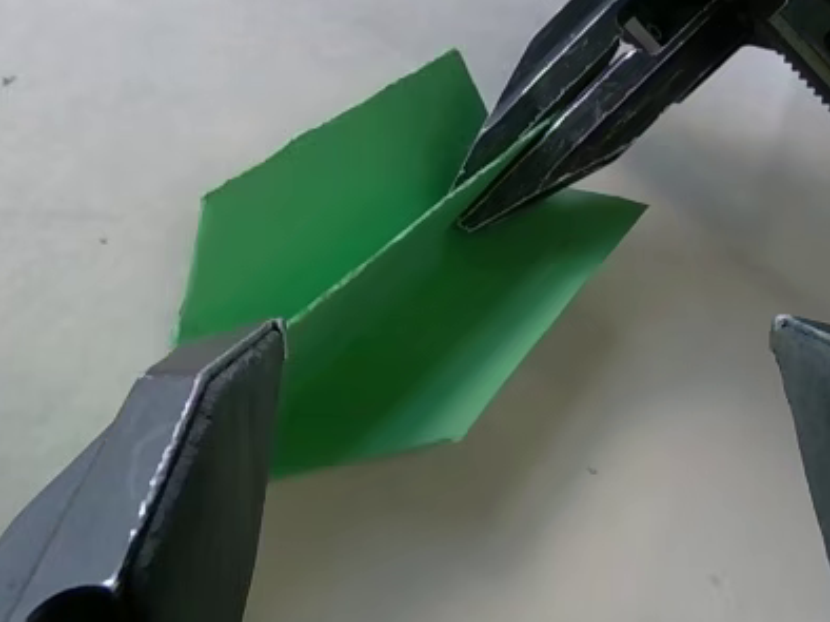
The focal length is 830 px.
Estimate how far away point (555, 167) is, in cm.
17.8
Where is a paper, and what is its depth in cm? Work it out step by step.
Position in the image: (413, 317)
Endpoints: (251, 170), (505, 379)
Size in pixels = sqrt((505 - 251)**2 + (379 - 170)**2) = 329 px
True size ~ 7.1 cm
Distance = focal length * true size / size in pixels = 830 * 7.1 / 329 = 17.9 cm
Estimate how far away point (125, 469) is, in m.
0.067
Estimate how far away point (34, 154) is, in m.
0.181
